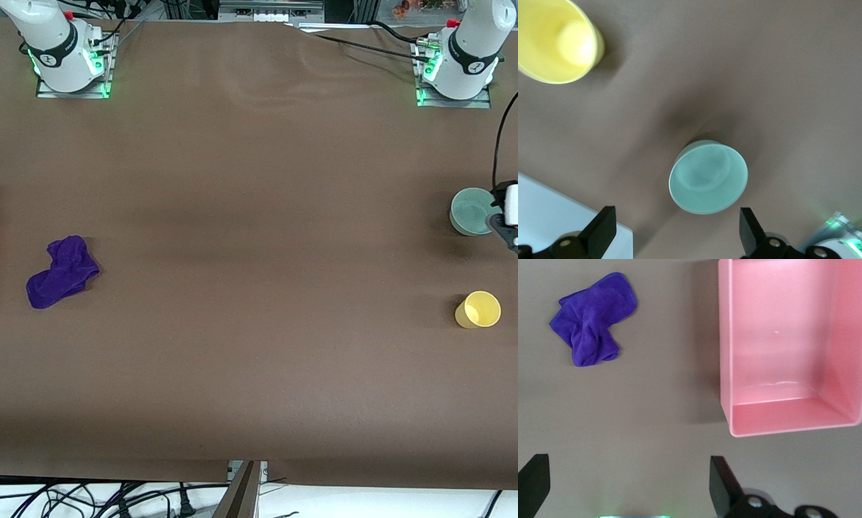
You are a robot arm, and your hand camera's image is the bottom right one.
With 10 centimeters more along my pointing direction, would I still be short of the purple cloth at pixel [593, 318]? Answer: yes
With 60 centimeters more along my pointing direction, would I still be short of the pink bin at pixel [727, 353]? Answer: no
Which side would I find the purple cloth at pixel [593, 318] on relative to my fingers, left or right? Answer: left
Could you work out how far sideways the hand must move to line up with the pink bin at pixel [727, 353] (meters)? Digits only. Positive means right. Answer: 0.146
